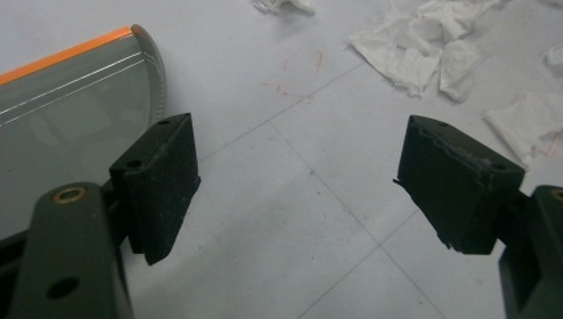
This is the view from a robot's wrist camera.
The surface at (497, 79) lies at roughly 19.4 centimetres from the camera.
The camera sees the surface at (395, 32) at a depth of 20.7 centimetres.
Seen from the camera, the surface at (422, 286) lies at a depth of 13.4 centimetres.
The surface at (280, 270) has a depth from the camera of 13.6 centimetres.
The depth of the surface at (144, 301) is 12.8 centimetres.
